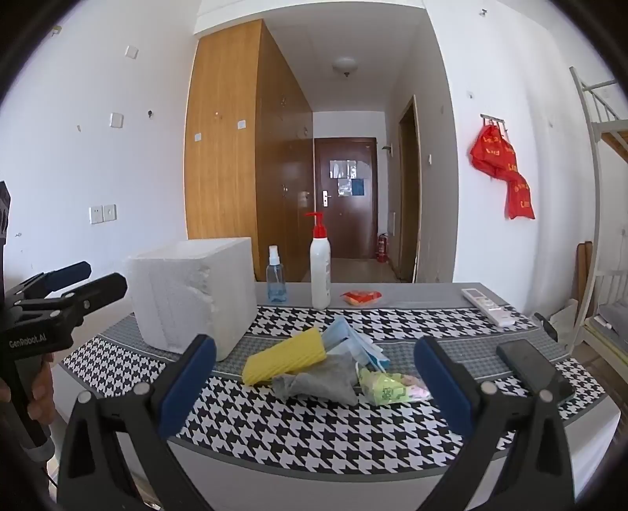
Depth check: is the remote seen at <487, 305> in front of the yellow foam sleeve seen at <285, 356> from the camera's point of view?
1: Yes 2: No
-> 2
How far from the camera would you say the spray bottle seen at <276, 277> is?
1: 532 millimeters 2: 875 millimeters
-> 1
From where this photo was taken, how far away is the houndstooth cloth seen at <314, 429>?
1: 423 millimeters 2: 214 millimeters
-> 2
